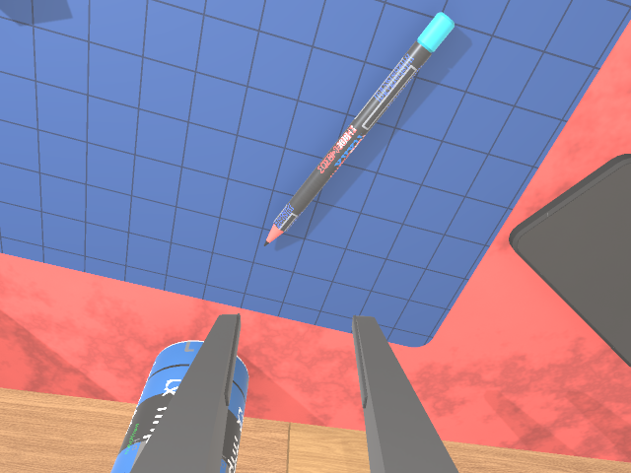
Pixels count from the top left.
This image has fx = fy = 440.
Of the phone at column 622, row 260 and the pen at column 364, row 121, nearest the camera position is the pen.
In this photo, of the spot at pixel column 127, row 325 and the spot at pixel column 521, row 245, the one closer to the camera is the spot at pixel column 521, row 245.
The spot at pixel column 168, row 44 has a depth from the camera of 18.9 cm.
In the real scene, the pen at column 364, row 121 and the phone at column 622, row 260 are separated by 16.1 cm, point to point.
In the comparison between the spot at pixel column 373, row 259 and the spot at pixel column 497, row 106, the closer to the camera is the spot at pixel column 497, row 106.
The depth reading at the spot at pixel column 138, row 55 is 19.1 cm.
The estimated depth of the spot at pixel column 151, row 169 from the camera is 22.0 cm.
